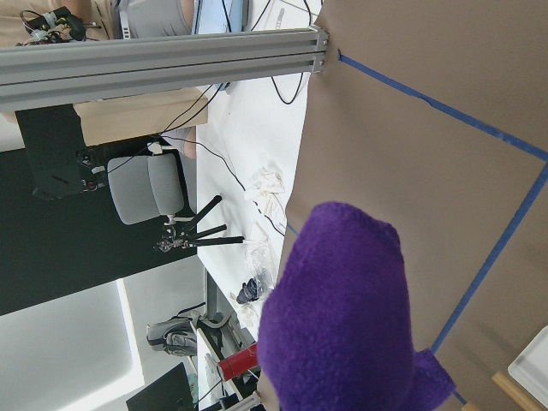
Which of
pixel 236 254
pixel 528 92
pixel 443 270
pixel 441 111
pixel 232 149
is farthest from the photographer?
pixel 236 254

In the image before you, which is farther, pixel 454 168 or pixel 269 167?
pixel 269 167

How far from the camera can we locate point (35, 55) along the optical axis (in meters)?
0.426

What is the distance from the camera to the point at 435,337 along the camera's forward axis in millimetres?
633

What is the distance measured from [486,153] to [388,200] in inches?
7.13

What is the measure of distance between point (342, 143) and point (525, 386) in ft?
1.439

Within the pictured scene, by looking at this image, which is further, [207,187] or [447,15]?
[207,187]

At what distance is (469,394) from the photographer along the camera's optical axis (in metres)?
0.607

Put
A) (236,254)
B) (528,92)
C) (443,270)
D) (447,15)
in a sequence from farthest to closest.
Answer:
(236,254), (443,270), (447,15), (528,92)

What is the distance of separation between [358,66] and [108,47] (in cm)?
35.3

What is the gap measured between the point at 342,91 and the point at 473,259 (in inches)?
12.71

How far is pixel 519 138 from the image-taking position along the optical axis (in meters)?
0.444

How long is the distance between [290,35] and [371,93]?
5.89 inches

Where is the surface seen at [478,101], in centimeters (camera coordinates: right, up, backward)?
(24.2, 12.2, -47.1)

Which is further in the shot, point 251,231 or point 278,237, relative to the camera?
point 251,231

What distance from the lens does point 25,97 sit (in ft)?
1.448

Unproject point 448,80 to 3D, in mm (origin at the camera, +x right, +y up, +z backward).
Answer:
(216, 155, -493)

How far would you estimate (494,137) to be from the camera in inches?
18.37

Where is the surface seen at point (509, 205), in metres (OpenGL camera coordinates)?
(0.282, -0.001, -0.474)

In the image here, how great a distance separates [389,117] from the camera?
586 millimetres

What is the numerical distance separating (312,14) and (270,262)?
723 mm

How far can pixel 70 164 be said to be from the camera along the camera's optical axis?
1189 millimetres

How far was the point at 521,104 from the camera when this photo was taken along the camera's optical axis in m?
0.432
